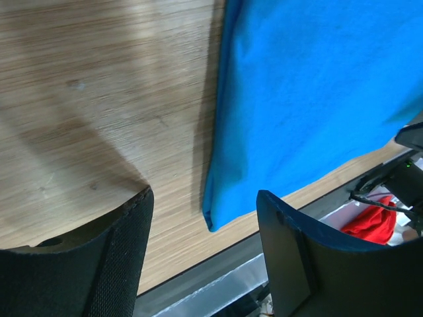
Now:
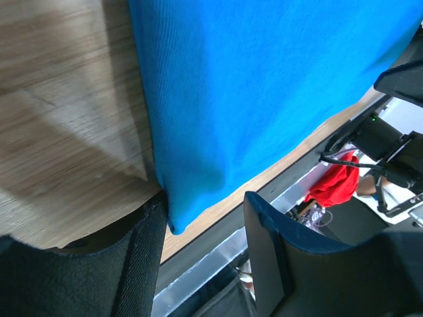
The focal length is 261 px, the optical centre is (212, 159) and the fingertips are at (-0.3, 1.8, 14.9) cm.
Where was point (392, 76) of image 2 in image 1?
[410, 132]
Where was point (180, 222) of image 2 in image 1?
[218, 219]
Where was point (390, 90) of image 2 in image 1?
[409, 144]
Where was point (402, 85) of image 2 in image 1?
[420, 140]
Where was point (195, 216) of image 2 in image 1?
[227, 221]
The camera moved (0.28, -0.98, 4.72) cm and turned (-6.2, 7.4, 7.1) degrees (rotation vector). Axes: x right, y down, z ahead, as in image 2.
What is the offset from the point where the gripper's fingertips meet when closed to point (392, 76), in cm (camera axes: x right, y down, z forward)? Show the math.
Same point in image 1: (410, 132)
Lens distortion: small
Corrected for the turn = (410, 132) rotated by (6.2, -7.4, -7.1) degrees = (359, 86)
Disparity in x = 359 − 392 = -33 px
Pixels from centre = 359 − 212 = 147 px
Depth = (focal length × move right − pixels from centre × move ahead) ÷ disparity = (261 × 0.28 − 147 × 4.72) ÷ (-33) = (73.08 − 693.84) ÷ (-33) = -620.76 ÷ (-33) = 18.8 cm
Right of the camera ≈ 13.2 cm
Down from the camera ≈ -6.1 cm
From the fingertips = (right, down, depth) − fingertips = (13.2, -6.1, 18.8) − (-0.3, 1.8, 14.9) = (13.5, -7.9, 3.9) cm
Would the fingertips close on that exact spot? no
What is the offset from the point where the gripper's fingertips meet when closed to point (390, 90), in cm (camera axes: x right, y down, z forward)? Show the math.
Same point in image 1: (409, 144)
Lens distortion: small
Corrected for the turn = (409, 144) rotated by (6.2, -7.4, -7.1) degrees = (359, 97)
Disparity in x = 359 − 390 = -31 px
Pixels from centre = 359 − 212 = 147 px
Depth = (focal length × move right − pixels from centre × move ahead) ÷ disparity = (261 × 0.28 − 147 × 4.72) ÷ (-31) = (73.08 − 693.84) ÷ (-31) = -620.76 ÷ (-31) = 20.0 cm
Right of the camera ≈ 13.9 cm
Down from the camera ≈ -5.4 cm
From the fingertips = (right, down, depth) − fingertips = (13.9, -5.4, 20.0) − (-0.3, 1.8, 14.9) = (14.2, -7.2, 5.1) cm
Would the fingertips close on that exact spot? no
